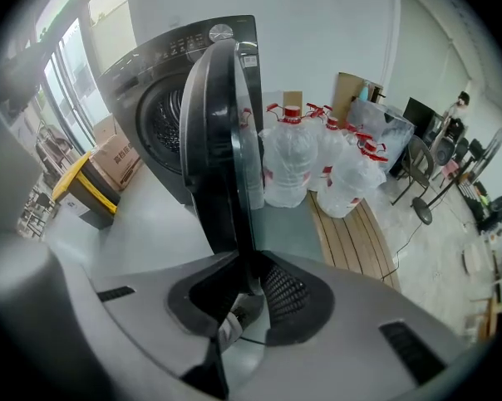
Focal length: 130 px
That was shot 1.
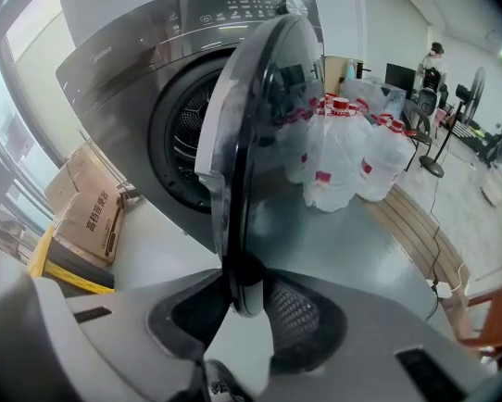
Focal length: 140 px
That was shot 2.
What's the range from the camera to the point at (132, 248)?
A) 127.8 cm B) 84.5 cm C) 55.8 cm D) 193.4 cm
B
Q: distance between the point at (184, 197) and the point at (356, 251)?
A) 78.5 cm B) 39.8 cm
A
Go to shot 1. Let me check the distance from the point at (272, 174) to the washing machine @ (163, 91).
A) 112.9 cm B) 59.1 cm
B
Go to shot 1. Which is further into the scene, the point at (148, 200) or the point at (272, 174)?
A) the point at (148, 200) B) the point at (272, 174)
A
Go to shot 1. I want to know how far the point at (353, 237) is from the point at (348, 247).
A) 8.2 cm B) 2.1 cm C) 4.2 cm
A
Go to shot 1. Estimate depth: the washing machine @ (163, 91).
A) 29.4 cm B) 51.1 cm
A
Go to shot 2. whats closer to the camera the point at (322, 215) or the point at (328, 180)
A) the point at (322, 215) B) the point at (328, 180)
B
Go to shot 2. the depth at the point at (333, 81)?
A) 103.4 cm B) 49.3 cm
A
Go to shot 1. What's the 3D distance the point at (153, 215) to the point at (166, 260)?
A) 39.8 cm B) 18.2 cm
A
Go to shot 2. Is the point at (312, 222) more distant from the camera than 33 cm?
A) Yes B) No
A
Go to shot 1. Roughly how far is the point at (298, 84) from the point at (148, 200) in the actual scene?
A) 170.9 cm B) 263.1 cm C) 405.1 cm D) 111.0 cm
A
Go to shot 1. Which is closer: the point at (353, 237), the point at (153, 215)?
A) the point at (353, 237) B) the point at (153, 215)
A
